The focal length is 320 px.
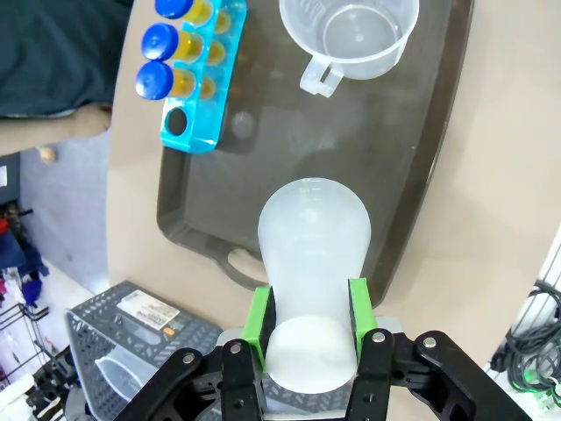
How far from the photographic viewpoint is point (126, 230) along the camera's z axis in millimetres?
449

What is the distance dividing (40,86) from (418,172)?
532 mm

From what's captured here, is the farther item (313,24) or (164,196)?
(164,196)

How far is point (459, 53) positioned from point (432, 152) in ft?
0.33

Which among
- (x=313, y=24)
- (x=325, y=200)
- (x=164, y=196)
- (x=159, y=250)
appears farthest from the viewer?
(x=159, y=250)

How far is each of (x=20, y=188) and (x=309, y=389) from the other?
2.94 m

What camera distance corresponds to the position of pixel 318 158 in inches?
12.89

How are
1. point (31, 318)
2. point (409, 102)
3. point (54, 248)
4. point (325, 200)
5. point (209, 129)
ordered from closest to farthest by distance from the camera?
1. point (325, 200)
2. point (409, 102)
3. point (209, 129)
4. point (54, 248)
5. point (31, 318)

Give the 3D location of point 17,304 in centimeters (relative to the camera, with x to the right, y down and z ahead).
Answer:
(-266.5, 90.2, 232.1)

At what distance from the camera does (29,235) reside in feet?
7.07

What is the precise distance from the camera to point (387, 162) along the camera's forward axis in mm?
307

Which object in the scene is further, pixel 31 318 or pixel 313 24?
pixel 31 318

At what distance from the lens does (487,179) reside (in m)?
0.28

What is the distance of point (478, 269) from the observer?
31.0cm

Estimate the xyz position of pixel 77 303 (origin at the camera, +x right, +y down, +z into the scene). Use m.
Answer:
(-1.633, 0.700, 2.112)

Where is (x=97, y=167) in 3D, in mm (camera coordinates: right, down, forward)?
(-1088, -286, 1652)

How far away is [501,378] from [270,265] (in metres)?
0.60

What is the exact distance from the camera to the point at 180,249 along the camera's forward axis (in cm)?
42.5

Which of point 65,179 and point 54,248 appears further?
point 54,248

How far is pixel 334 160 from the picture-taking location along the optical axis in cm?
32.3

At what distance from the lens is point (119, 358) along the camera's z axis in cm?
37.5

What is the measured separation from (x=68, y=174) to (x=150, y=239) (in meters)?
1.82

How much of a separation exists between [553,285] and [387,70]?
0.47m
